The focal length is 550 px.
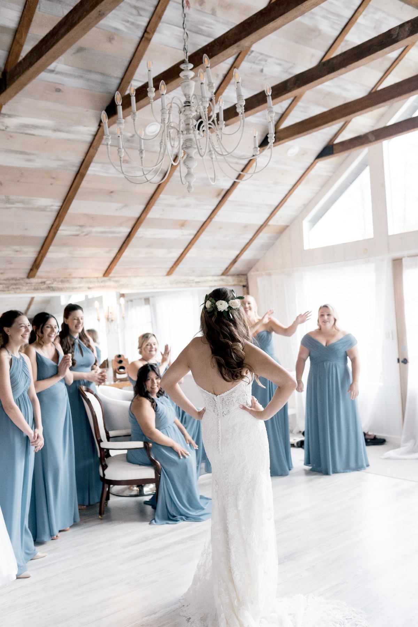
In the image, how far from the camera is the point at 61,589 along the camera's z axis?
3.08 meters

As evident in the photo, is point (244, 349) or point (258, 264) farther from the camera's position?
point (258, 264)

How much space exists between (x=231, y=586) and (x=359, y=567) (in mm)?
1014

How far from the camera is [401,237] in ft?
19.6

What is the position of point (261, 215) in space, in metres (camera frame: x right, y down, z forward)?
(0.64, -1.19, 6.70)

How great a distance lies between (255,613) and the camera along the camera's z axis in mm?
2400

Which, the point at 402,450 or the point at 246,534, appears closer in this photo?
the point at 246,534

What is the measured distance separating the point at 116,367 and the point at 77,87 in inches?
126

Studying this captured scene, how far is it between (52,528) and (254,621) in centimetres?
193

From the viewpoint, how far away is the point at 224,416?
100 inches

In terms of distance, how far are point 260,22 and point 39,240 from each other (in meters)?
3.02

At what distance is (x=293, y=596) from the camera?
9.18 ft

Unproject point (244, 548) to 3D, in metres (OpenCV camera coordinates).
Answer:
(0.16, 1.05, 2.46)

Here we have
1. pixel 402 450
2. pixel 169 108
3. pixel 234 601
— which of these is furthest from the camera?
pixel 402 450

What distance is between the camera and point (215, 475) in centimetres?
259

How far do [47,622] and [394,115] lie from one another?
230 inches

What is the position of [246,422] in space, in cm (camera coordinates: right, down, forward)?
(18, 50, 255)

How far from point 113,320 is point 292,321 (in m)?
2.26

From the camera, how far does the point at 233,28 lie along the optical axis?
352cm

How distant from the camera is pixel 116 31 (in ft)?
13.8

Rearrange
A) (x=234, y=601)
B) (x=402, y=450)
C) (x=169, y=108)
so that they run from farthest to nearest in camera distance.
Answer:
1. (x=402, y=450)
2. (x=169, y=108)
3. (x=234, y=601)

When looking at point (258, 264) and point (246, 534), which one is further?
point (258, 264)

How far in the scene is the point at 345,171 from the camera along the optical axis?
664 centimetres
